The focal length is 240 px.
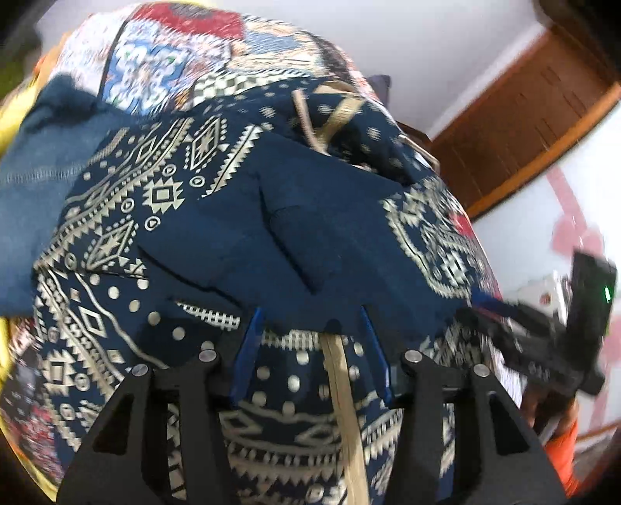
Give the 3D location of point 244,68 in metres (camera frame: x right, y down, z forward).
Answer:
(-0.094, -0.259, 0.255)

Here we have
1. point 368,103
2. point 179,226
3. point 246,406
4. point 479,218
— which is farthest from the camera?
point 479,218

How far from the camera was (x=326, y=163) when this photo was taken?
17.5cm

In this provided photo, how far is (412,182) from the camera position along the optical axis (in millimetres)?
209

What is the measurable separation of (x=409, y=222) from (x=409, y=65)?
1524 millimetres

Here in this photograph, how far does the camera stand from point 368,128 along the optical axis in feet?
0.597

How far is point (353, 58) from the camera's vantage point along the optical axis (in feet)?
3.237

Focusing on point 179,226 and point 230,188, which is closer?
point 179,226

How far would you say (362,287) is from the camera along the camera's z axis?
163mm

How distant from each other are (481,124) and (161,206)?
2.039 m

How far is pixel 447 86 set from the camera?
1.236 meters

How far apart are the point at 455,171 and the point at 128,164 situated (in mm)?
2024

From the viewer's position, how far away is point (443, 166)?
5.507ft

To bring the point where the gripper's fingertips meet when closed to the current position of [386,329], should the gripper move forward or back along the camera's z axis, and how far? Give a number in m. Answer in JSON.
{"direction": "back", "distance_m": 0.040}

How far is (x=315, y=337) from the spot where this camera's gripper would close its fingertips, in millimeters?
19

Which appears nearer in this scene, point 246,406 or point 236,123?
point 246,406

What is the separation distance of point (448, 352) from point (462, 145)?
1931 mm

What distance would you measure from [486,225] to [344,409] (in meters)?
1.297

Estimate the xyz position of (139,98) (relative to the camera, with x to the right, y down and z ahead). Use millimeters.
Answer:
(-228, -203, 204)

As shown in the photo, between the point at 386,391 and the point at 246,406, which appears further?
the point at 246,406

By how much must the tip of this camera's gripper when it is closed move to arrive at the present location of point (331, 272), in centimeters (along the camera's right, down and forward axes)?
(1.3, -2.1, 2.4)

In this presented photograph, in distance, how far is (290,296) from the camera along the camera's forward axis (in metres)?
0.141

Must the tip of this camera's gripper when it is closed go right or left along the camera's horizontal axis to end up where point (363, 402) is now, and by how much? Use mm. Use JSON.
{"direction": "right", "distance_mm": 32}

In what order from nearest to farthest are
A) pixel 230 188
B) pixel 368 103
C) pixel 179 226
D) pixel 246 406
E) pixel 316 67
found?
pixel 246 406 < pixel 179 226 < pixel 230 188 < pixel 368 103 < pixel 316 67

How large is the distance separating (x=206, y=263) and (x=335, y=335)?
0.089m

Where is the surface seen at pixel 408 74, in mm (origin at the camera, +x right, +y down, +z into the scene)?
(633, -1147, 1133)

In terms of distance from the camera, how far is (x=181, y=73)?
23.5cm
